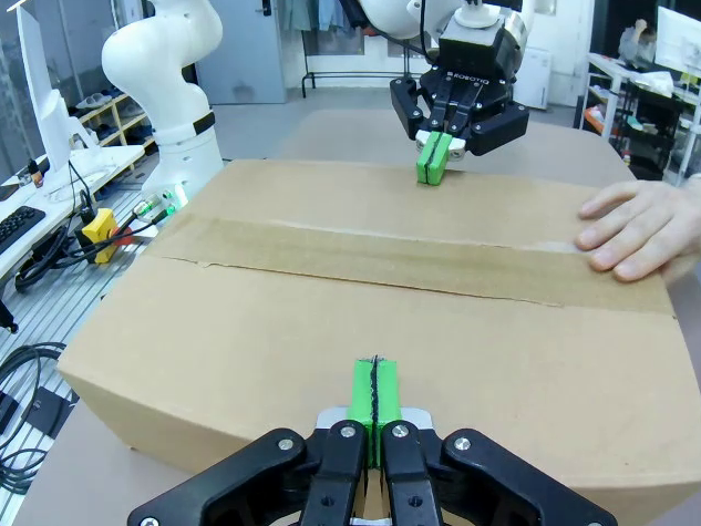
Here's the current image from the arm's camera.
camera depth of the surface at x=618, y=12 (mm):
2631
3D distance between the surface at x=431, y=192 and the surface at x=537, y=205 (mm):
79
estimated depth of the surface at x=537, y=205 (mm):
263
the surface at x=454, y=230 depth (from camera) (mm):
237
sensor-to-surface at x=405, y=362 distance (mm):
165
